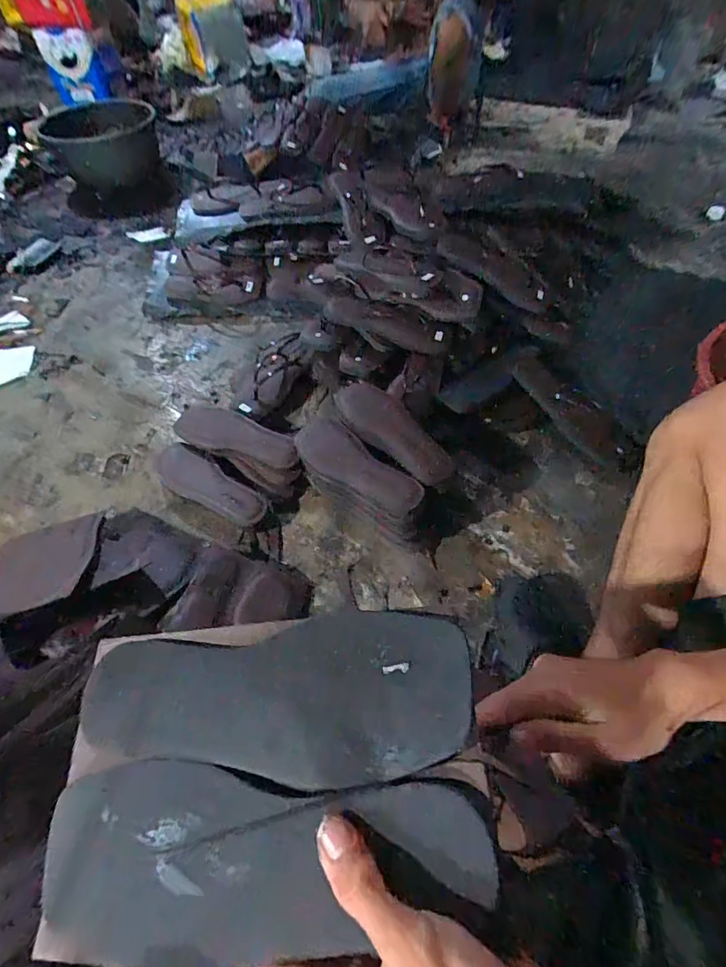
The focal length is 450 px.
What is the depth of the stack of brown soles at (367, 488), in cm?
75.7
